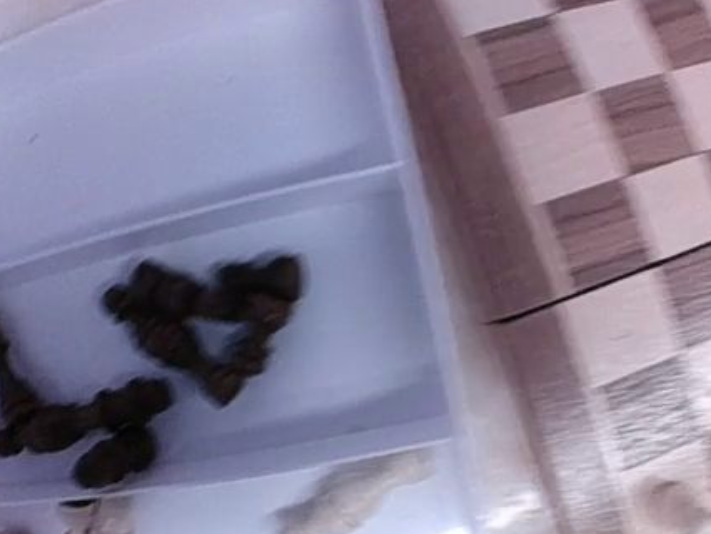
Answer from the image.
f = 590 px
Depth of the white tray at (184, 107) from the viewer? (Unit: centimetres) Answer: 20.7 centimetres.
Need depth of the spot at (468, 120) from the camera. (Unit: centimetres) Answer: 17.6 centimetres.
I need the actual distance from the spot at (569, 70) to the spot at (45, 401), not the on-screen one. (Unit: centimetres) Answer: 22.3 centimetres.
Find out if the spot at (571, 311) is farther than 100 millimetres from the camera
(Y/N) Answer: Y.
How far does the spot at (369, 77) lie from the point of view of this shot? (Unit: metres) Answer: 0.201 metres.
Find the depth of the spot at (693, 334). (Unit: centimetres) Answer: 16.6 centimetres.
